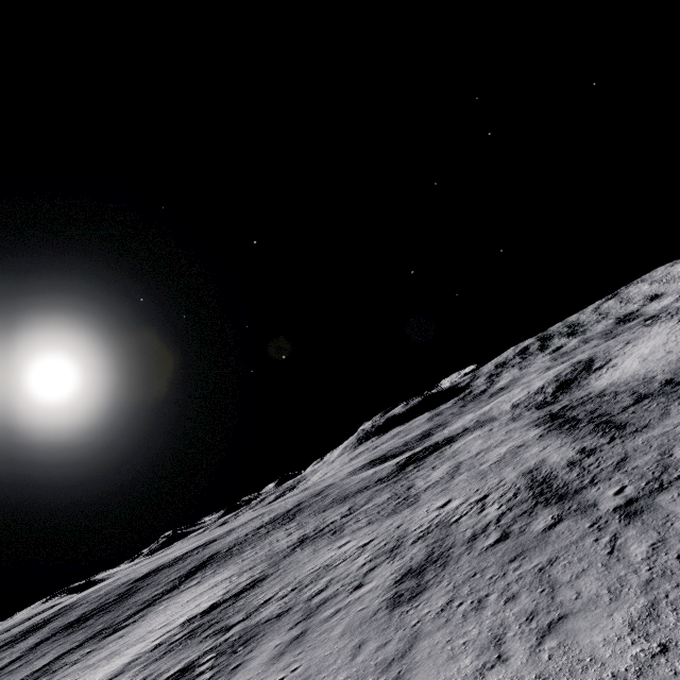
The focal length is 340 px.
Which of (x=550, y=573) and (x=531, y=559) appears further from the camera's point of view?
(x=531, y=559)

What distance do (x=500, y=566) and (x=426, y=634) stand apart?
3575 millimetres

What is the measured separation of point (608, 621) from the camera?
24.1ft

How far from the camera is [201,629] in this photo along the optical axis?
824 inches

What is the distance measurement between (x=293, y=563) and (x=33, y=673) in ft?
88.6

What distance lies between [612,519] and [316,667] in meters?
10.9

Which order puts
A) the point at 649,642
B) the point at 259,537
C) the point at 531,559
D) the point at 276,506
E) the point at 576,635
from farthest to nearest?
the point at 276,506 → the point at 259,537 → the point at 531,559 → the point at 576,635 → the point at 649,642

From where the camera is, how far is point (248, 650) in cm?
1474

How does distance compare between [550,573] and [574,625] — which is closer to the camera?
[574,625]

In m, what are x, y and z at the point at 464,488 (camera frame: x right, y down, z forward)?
(8.44, 10.02, 22.98)

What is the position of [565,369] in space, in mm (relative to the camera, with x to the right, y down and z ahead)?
(36399, 4710, 54812)

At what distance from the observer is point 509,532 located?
45.4ft

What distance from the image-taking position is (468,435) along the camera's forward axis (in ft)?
151

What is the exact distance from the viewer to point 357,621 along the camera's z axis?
41.8 ft

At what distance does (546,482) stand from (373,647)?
11.8 m

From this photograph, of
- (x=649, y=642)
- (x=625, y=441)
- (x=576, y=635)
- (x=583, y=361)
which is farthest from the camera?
(x=583, y=361)

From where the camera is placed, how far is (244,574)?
2944 centimetres

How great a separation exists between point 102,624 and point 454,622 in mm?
44732

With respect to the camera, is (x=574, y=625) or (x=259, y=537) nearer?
(x=574, y=625)

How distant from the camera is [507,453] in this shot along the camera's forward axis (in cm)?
2622

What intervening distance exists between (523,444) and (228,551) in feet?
122

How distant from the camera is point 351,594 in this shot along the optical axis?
15414 millimetres

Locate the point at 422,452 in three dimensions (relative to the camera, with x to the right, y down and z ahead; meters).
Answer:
(11.78, 16.03, 48.62)
